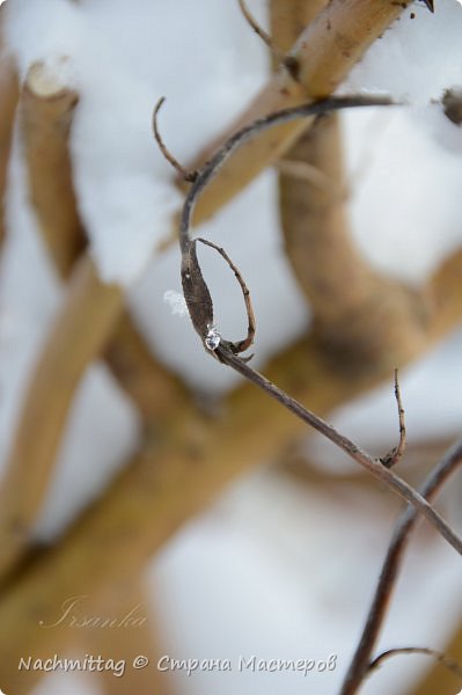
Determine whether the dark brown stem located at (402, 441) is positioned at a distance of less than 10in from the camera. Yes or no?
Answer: yes
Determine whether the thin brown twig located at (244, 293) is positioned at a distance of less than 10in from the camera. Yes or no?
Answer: yes
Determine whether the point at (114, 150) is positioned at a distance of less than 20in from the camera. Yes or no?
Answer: yes
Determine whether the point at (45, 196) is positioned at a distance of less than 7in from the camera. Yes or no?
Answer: no
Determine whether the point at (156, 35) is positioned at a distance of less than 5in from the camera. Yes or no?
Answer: no
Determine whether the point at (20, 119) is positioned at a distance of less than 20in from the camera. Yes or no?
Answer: yes
